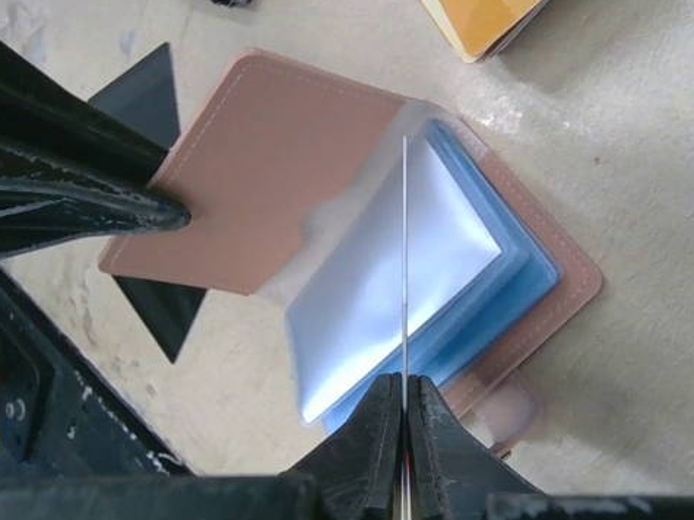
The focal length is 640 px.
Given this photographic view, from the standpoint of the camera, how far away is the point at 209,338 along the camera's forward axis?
0.310 metres

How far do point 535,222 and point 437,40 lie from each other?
0.249ft

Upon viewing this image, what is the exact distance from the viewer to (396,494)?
0.076 m

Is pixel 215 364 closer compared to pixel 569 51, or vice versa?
pixel 569 51

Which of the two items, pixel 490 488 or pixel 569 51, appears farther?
pixel 569 51

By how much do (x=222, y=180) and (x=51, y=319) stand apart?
275 millimetres

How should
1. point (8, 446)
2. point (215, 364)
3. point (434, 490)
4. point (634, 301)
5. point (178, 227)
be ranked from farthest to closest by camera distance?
point (8, 446) → point (215, 364) → point (178, 227) → point (634, 301) → point (434, 490)

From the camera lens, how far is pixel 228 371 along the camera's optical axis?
0.299 meters

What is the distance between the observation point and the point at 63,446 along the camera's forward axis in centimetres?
39.9

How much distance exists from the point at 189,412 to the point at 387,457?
0.819 ft

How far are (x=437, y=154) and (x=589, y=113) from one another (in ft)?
0.156

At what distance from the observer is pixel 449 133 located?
0.700ft

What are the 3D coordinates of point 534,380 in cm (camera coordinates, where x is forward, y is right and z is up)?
(19.5, 5.9, -3.8)

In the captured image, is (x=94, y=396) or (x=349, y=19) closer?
(x=349, y=19)

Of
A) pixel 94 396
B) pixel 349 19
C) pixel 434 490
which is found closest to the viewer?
pixel 434 490

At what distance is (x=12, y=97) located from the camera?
159 mm

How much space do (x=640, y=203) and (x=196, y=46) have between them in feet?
0.753

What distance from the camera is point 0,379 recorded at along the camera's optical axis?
0.440 m

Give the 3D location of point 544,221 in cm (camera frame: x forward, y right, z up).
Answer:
(19.3, 6.2, 1.2)

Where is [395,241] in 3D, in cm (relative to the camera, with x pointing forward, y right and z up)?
(20.4, 1.6, 0.6)

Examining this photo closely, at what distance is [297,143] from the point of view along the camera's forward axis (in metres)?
0.196

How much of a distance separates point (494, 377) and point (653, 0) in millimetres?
121

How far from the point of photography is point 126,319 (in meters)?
0.361
